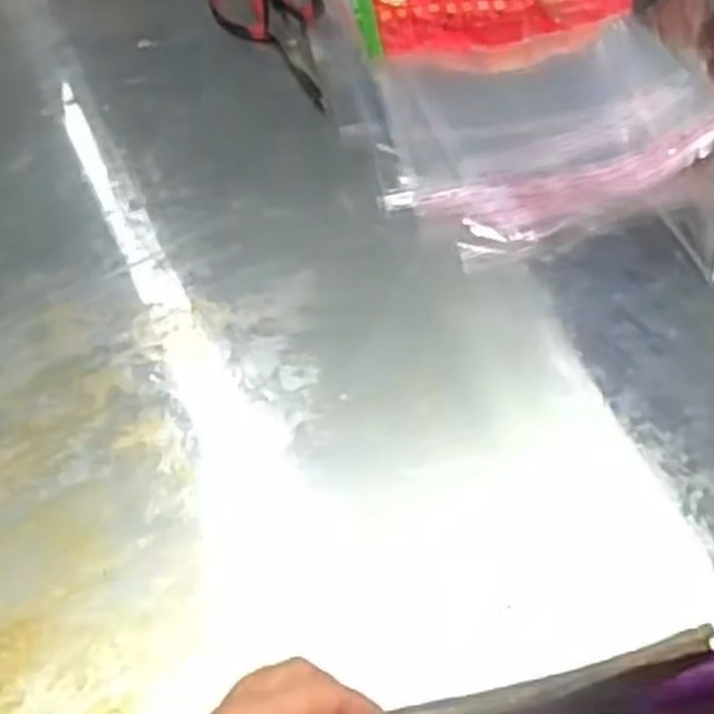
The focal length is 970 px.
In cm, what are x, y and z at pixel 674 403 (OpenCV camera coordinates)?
(19.6, 2.8, 60.0)

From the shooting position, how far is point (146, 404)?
631 millimetres

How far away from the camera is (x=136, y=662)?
0.547 meters

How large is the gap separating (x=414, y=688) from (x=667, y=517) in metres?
0.173

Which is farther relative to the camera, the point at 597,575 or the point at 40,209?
the point at 40,209

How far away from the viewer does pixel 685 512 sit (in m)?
0.561

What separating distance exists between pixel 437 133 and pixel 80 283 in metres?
0.281

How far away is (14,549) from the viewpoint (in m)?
0.584

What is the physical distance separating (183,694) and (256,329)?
0.233 metres

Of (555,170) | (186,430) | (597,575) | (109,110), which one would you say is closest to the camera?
(597,575)

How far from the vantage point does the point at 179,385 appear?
0.634 meters

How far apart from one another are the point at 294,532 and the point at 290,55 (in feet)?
1.318

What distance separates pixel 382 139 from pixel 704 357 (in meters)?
0.277

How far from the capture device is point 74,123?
75.7 cm

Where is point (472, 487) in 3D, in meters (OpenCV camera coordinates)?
(0.069, 0.078, 0.590)

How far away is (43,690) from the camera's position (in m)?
0.542

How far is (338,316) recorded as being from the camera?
2.133ft

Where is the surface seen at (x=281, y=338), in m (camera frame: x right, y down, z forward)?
(-0.050, -0.013, 0.645)

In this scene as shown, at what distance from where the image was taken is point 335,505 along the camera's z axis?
0.586 metres

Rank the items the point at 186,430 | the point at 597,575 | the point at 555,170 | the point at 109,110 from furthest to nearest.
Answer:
1. the point at 109,110
2. the point at 555,170
3. the point at 186,430
4. the point at 597,575

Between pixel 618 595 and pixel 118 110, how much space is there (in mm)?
515

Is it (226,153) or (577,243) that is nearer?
(577,243)

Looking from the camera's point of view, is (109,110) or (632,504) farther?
(109,110)
